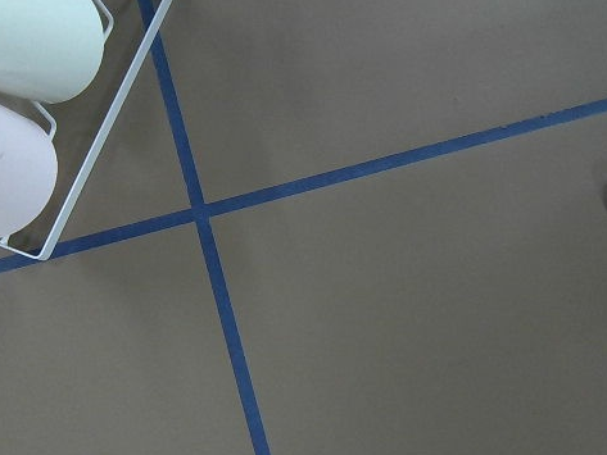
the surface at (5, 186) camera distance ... 31.0 centimeters
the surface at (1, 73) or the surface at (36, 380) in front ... the surface at (1, 73)
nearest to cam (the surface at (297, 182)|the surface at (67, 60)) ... the surface at (67, 60)
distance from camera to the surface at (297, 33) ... 45.5 centimeters
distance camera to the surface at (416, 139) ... 44.5 centimeters
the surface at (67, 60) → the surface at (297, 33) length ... 18.3 centimeters
